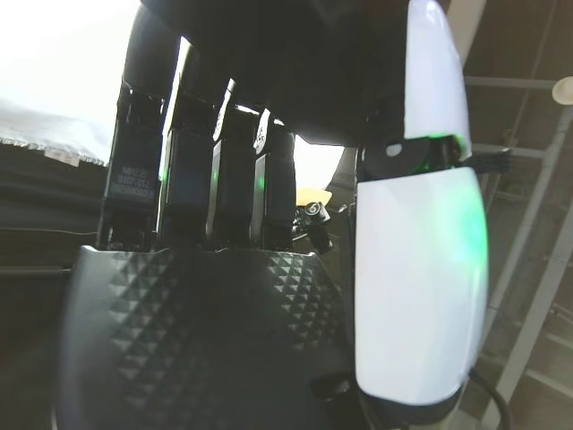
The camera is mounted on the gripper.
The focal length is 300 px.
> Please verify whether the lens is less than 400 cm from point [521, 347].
yes
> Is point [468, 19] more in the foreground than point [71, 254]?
no
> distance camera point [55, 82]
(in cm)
32.2 cm
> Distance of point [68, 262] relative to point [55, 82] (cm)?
32.7 cm
